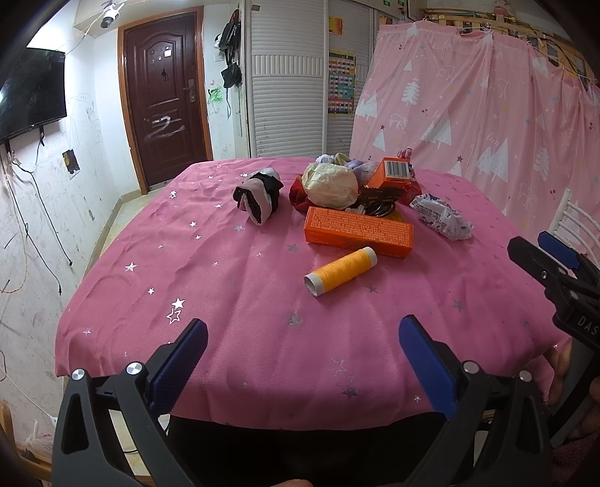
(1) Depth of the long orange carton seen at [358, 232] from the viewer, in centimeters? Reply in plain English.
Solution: 18.1cm from the camera.
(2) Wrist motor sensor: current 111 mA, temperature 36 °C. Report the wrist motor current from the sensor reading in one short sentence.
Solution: The wrist motor current is 111 mA.
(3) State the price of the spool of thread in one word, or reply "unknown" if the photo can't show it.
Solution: Unknown
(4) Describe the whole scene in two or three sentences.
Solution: A table covered with a star-patterned cloth holds a spool of thread, some boxes and a pile of crumpled items. Behind it are a closed door, a shuttered panel and a curtain printed with trees, with a screen mounted on the left wall. Gripper jaws are visible along the bottom of the view, and another gripper is at the right.
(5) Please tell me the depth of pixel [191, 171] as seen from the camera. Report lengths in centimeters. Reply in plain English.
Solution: It's about 37.2cm away.
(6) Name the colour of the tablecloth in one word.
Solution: Pink
